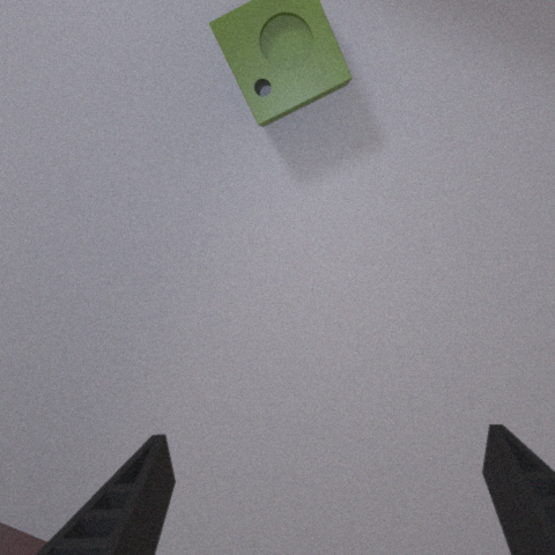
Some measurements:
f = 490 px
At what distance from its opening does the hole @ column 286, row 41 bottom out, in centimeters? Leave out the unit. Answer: 0.8
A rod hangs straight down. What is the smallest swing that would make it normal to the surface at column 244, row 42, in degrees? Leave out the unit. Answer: 0
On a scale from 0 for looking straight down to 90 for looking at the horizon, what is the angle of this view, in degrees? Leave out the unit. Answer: 16
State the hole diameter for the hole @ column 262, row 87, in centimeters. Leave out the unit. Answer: 1.0
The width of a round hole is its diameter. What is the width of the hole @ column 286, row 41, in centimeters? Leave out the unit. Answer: 3.0
